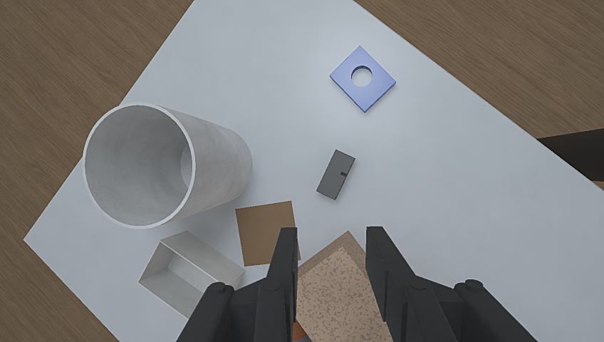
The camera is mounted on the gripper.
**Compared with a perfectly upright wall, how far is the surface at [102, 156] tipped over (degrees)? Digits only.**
0

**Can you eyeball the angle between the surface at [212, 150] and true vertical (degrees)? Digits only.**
1

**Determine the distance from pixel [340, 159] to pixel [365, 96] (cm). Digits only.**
8.8

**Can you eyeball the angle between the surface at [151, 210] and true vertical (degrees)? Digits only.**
1

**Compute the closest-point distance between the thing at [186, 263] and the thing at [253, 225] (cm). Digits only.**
0.4

